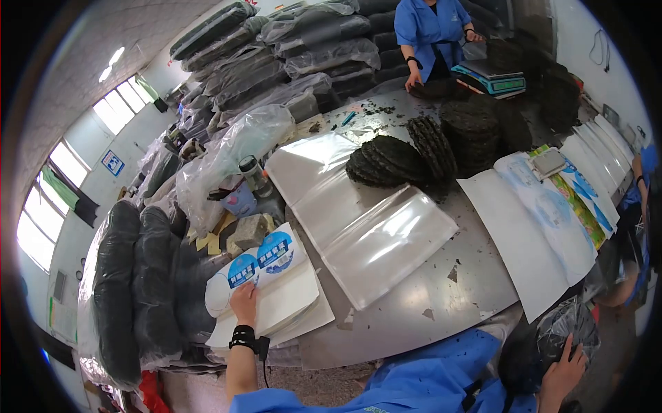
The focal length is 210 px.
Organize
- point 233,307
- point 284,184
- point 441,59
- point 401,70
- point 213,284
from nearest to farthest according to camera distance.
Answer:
point 233,307 < point 213,284 < point 284,184 < point 441,59 < point 401,70

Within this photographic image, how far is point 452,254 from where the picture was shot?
0.510 meters

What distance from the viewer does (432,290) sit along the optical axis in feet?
1.577

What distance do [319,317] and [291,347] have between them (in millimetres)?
276

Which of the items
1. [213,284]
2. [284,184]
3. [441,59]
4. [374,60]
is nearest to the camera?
[213,284]

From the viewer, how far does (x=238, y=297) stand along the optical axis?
0.511 meters

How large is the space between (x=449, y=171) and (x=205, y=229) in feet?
2.875

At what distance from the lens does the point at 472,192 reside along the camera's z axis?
559 millimetres

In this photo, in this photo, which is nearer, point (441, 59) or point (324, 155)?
point (324, 155)

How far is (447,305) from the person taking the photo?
447 millimetres

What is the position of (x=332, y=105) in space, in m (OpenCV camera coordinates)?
(-0.055, -0.754, 1.263)

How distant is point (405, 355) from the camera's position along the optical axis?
1.490ft

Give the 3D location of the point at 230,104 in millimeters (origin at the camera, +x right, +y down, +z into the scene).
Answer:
(-988, -1028, 1509)

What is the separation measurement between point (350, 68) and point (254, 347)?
1.895 metres

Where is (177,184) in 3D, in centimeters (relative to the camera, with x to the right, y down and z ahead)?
(-70.4, -14.9, 70.9)

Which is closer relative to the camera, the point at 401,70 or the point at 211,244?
the point at 211,244

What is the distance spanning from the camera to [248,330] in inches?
17.90

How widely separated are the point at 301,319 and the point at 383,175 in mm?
452

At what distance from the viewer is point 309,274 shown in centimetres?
57.2

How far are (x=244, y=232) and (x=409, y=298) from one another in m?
0.525

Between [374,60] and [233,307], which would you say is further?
[374,60]

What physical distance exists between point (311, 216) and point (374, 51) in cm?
147.3

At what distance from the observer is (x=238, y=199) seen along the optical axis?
0.725 metres
